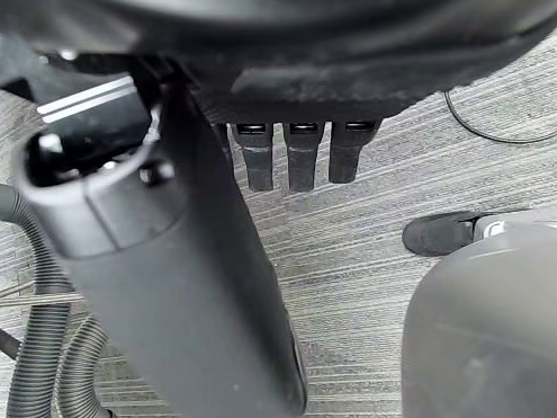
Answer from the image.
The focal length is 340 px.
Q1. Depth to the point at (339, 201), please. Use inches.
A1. 24.6 inches.

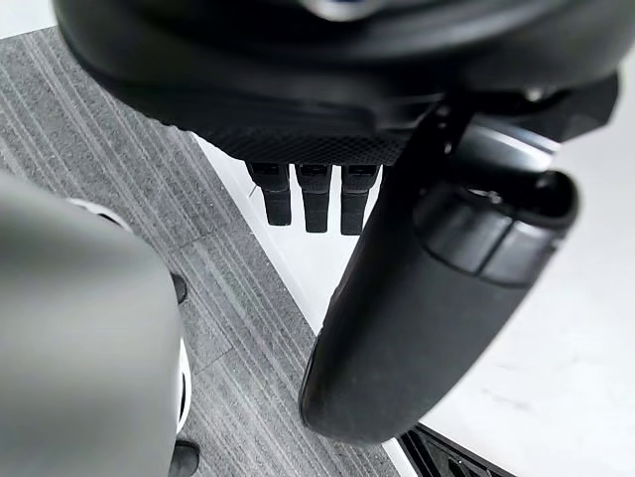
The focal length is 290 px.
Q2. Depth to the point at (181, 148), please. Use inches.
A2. 22.2 inches.

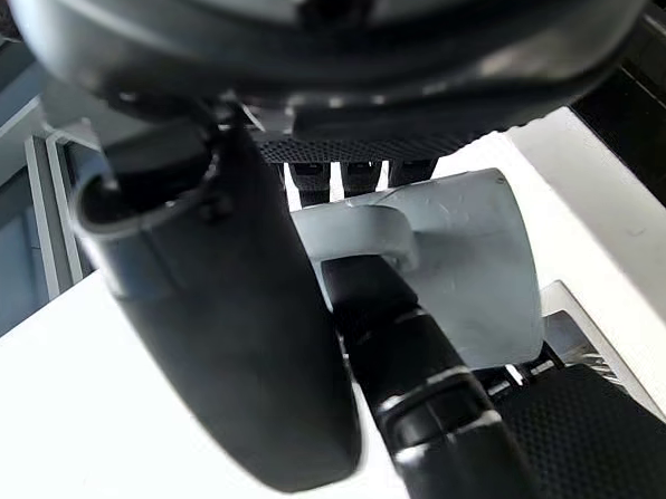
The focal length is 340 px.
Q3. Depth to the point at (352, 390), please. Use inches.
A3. 3.0 inches.

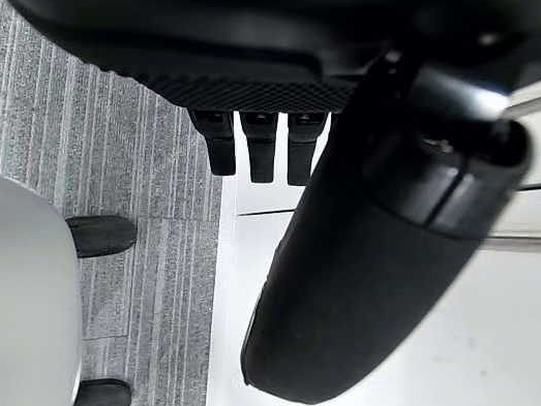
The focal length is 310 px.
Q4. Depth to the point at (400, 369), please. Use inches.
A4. 8.1 inches.

